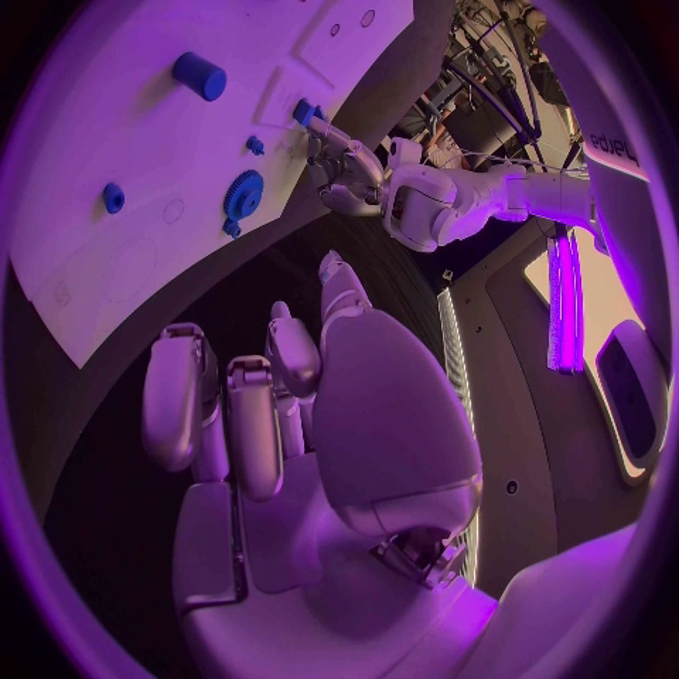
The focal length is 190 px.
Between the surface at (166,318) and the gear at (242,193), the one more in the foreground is the gear at (242,193).
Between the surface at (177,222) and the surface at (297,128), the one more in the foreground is the surface at (177,222).
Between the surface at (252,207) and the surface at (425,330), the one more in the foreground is the surface at (252,207).
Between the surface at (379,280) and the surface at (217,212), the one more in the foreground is the surface at (217,212).
